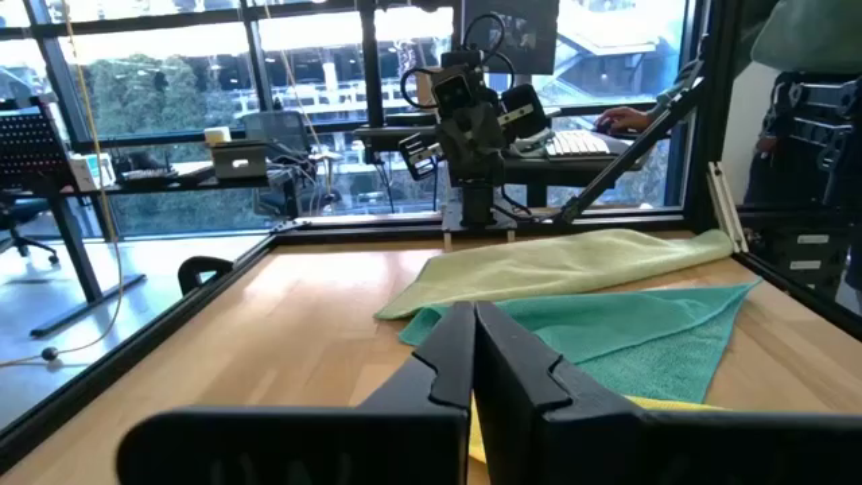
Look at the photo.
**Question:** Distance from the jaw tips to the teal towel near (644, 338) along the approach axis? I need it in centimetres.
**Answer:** Around 27.2cm to go.

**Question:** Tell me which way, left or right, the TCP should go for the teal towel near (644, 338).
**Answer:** right

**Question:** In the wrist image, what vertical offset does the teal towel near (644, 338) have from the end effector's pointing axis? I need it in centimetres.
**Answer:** Jog 17.4cm down.

